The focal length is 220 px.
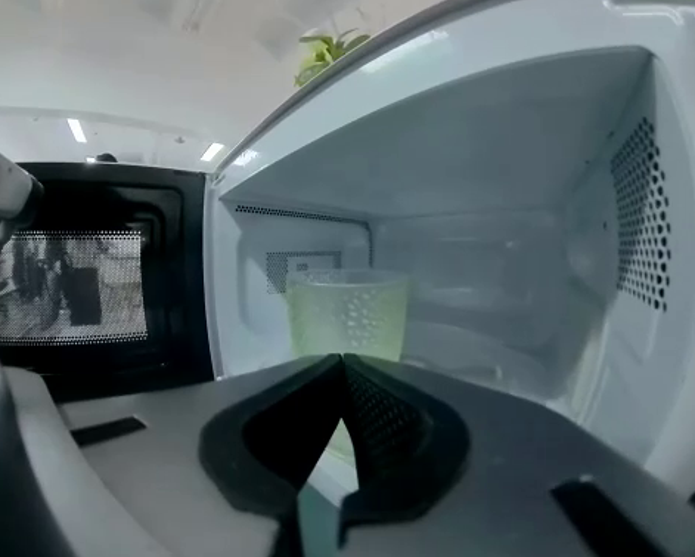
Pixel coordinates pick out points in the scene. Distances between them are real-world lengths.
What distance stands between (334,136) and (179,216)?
189 mm

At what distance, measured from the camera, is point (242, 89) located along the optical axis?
199.5 cm

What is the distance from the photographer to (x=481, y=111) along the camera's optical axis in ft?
0.195

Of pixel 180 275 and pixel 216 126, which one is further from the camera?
pixel 216 126

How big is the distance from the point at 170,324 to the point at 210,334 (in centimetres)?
4.4

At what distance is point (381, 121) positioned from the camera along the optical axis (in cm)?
7.5

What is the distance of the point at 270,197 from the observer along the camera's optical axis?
0.214 meters

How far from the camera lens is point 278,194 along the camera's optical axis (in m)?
0.202

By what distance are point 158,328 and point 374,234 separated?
1.144ft

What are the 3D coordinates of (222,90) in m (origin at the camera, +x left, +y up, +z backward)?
(1.491, 2.146, -1.846)

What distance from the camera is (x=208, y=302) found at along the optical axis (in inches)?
8.31

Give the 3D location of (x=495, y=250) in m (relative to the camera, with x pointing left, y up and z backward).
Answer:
(-0.201, 0.034, -0.270)

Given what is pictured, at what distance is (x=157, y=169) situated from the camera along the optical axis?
0.522 ft

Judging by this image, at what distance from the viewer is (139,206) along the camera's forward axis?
0.523 feet

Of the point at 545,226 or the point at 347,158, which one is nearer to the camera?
the point at 347,158

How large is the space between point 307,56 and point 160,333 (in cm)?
32.3

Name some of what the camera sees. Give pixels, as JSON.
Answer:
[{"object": "cup", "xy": [347, 313]}]

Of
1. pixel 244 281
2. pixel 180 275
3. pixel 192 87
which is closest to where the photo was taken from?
pixel 180 275
